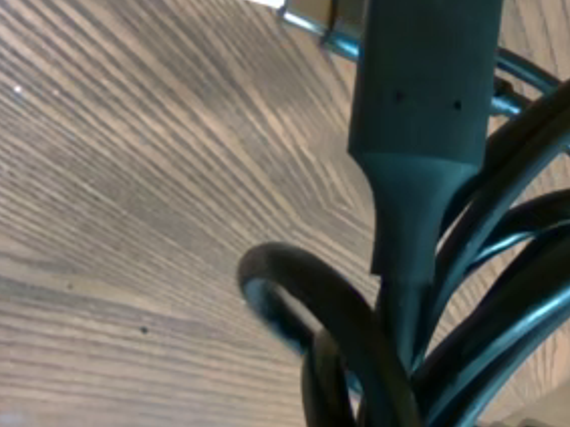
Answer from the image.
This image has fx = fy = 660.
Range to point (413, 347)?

3.4 inches

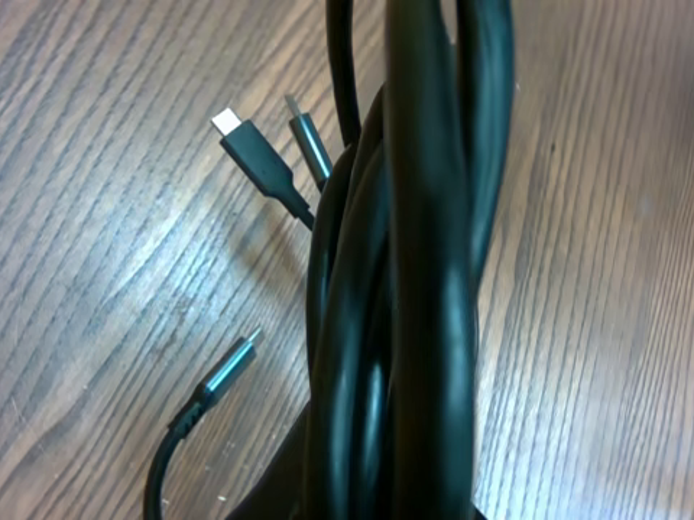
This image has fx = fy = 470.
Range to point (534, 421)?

10.0 inches

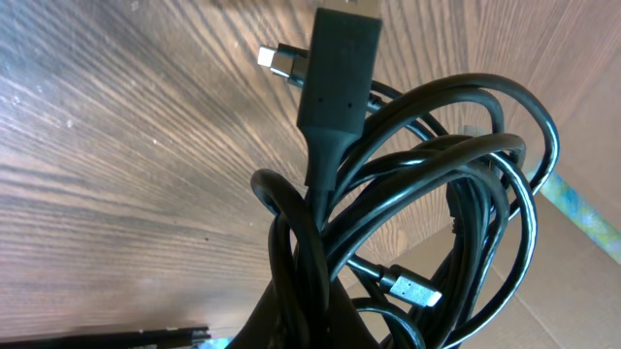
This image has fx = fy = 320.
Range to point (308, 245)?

3.0 inches

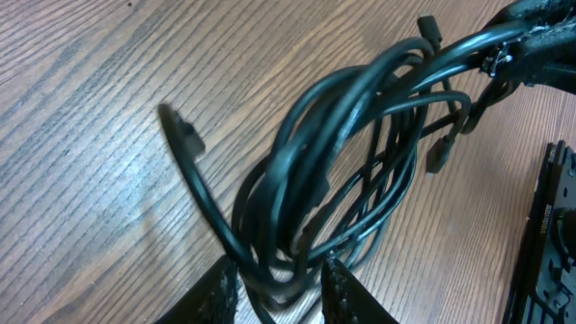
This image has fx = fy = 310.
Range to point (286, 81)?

11.9 inches

